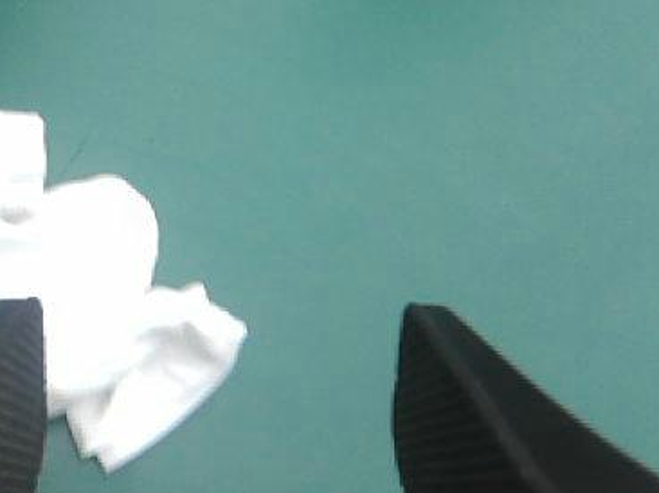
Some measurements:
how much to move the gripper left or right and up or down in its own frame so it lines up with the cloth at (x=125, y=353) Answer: Move the gripper 1.6 inches to the left and 6.5 inches down.
